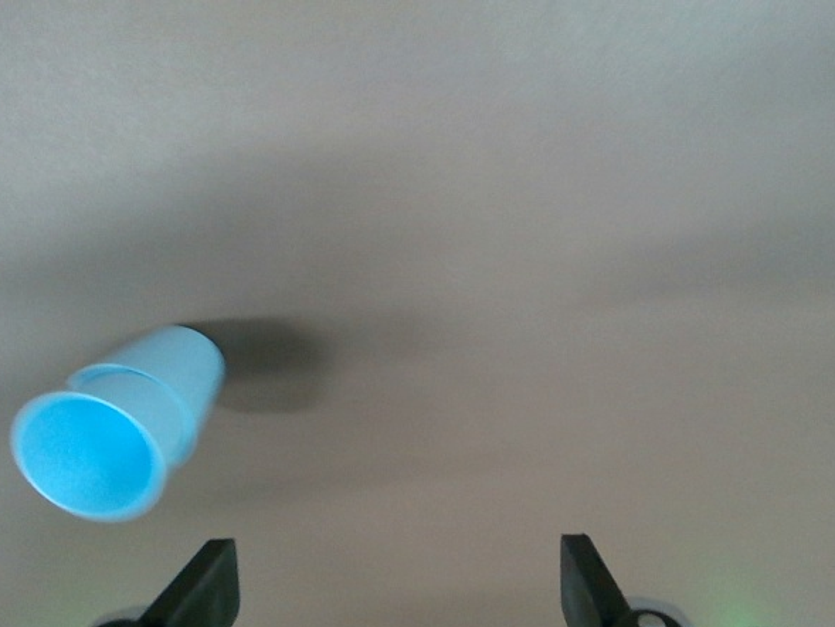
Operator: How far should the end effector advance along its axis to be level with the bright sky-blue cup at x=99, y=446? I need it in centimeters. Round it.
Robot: That'd be 15 cm.
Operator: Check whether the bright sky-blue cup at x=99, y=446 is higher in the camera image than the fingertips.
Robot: Yes.
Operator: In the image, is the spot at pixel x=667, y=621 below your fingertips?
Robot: Yes.
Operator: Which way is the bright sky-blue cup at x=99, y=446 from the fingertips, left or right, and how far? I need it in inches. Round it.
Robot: 7 in to the left, approximately.
